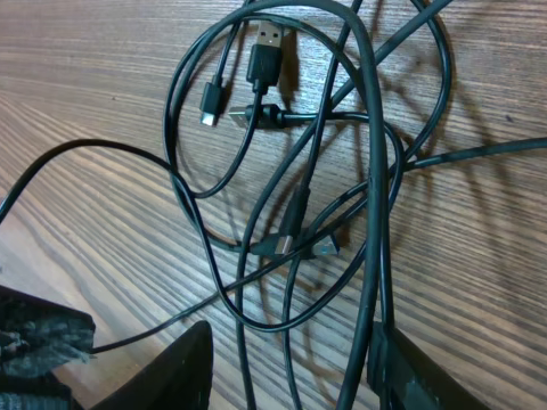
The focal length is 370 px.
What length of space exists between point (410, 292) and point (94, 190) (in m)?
0.244

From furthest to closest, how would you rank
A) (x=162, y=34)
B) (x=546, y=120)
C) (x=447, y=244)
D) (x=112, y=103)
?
(x=112, y=103) → (x=162, y=34) → (x=447, y=244) → (x=546, y=120)

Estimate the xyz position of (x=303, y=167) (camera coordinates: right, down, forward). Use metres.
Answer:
(0.015, -0.018, 0.179)

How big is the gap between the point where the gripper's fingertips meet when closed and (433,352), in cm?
8.4

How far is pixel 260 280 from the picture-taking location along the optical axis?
0.199m

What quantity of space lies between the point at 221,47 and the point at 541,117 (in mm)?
159

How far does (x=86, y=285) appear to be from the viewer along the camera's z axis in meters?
0.306

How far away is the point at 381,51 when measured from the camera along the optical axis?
14.9cm

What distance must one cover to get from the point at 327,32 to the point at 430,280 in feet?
0.389

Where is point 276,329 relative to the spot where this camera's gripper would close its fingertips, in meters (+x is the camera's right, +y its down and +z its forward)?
(-0.004, 0.028, 0.090)

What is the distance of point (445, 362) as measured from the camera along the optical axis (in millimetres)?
145

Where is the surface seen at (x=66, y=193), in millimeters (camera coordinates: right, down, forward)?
(-171, -10, 316)

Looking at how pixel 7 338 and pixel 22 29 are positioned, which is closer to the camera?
pixel 7 338

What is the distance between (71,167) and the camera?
1.017 ft

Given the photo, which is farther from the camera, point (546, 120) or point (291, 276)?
point (291, 276)

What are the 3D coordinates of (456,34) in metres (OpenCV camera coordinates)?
(0.070, -0.065, 0.136)

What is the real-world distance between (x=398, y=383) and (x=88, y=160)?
28.6 cm

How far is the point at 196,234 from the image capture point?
8.91 inches

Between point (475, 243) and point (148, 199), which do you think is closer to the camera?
point (475, 243)

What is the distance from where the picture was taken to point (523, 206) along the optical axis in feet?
0.412

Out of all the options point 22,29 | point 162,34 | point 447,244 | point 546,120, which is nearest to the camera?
point 546,120

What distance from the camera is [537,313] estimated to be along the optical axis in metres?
0.125

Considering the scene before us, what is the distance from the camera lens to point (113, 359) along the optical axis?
0.954ft

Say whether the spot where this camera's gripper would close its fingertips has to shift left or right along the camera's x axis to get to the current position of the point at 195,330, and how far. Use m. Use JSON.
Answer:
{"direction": "left", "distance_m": 0.023}

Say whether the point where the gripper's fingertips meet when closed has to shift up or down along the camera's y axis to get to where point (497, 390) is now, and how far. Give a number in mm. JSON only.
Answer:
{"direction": "down", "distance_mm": 36}

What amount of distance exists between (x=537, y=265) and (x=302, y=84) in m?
0.124

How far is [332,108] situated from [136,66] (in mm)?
155
